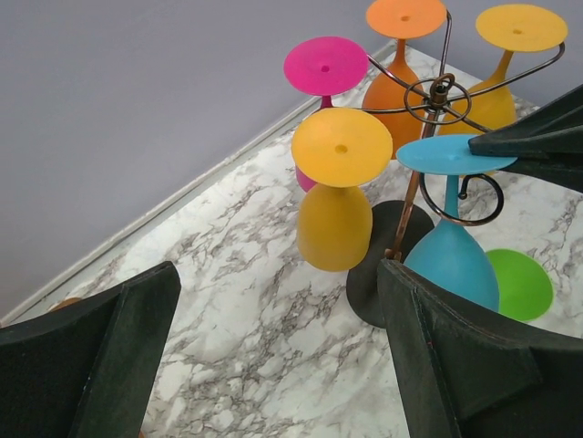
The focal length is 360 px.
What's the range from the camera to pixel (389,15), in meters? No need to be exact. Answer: 0.35
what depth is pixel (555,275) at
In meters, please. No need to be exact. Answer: 0.54
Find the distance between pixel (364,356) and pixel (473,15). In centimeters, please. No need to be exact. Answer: 73
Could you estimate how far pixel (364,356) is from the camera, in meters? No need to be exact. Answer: 0.51
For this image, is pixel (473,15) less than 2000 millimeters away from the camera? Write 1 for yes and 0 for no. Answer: 1
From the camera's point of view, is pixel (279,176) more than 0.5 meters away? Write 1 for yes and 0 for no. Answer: 1
